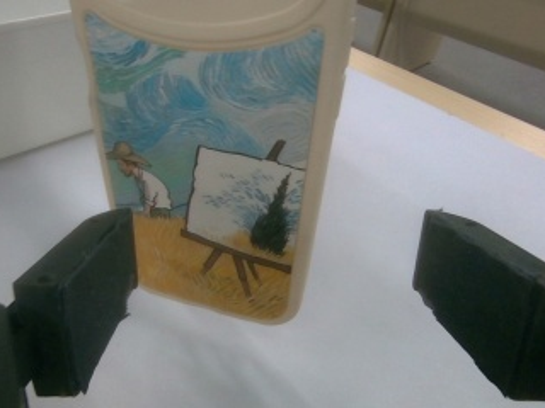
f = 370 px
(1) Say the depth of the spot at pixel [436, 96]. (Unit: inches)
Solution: 17.4 inches.
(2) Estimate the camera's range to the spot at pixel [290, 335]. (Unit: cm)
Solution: 19.3 centimetres.
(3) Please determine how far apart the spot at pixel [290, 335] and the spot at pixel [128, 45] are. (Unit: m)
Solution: 0.153 metres.
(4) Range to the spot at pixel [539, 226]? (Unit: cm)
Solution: 27.2 centimetres.
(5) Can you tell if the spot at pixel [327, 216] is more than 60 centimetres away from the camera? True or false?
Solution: False.
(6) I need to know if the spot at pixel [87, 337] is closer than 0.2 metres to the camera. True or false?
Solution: True.
